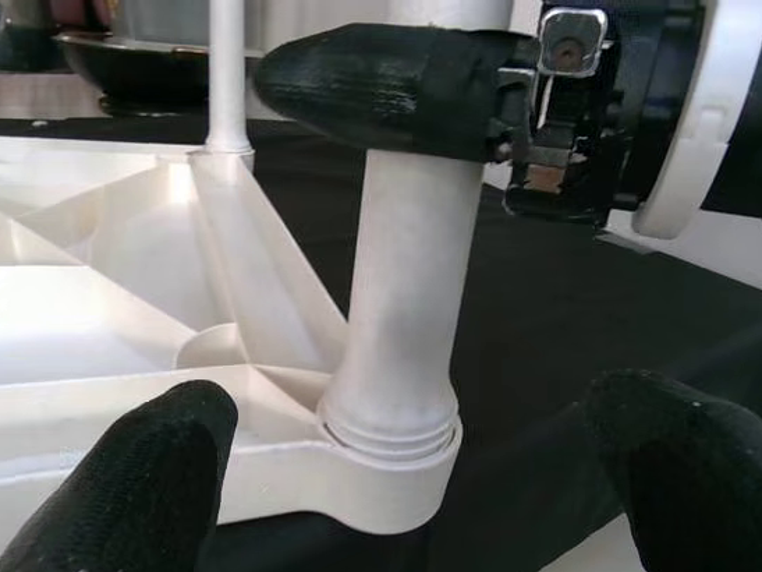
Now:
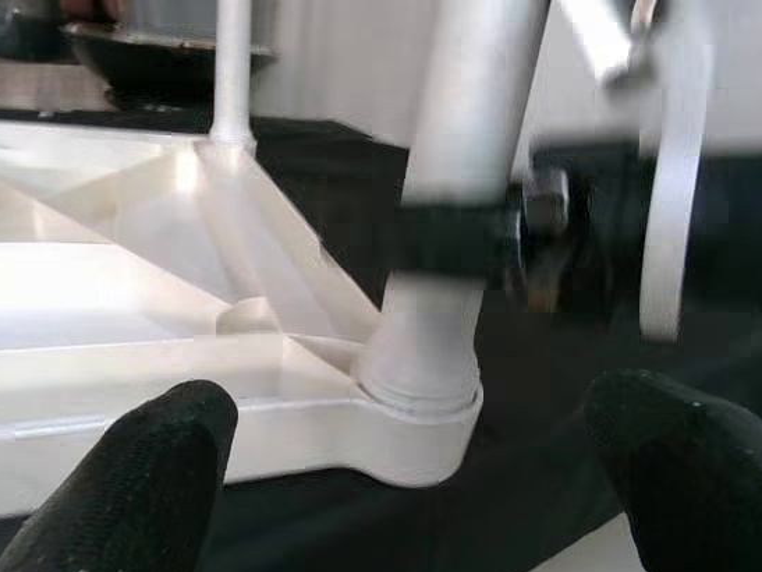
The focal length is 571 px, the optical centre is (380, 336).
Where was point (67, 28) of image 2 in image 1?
[59, 37]
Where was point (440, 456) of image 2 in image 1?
[416, 504]
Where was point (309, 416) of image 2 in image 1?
[274, 460]
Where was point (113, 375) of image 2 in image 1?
[69, 419]
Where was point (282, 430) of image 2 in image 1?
[245, 476]
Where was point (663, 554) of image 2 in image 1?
on the gripper
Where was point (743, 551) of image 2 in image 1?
on the gripper
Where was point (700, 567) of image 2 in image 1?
on the gripper
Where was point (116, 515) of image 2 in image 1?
on the gripper
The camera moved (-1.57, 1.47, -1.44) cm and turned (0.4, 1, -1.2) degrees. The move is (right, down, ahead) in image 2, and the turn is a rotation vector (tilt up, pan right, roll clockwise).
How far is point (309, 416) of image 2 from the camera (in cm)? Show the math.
In image 1: (274, 460)
Lens distortion: small
Corrected for the turn = (274, 460) rotated by (-0.4, -1, 1.2) degrees = (261, 462)
Shift in x = 261 - 309 = -48 px
Pixels from centre = 261 - 380 = -119 px
Depth = (focal length * move right - pixels from centre * move ahead) / shift = (571 * (-1.57) - (-119) * (-1.44)) / (-48) = (-896.47 - 171.36) / (-48) = -1067.83 / (-48) = 22.2 cm
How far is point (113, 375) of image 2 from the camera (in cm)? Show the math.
In image 1: (69, 419)
Lens distortion: small
Corrected for the turn = (69, 419) rotated by (-0.4, -1, 1.2) degrees = (54, 417)
Shift in x = 54 - 113 = -59 px
Pixels from centre = 54 - 380 = -326 px
Depth = (focal length * move right - pixels from centre * move ahead) / shift = (571 * (-1.57) - (-326) * (-1.44)) / (-59) = (-896.47 - 469.44) / (-59) = -1365.91 / (-59) = 23.2 cm
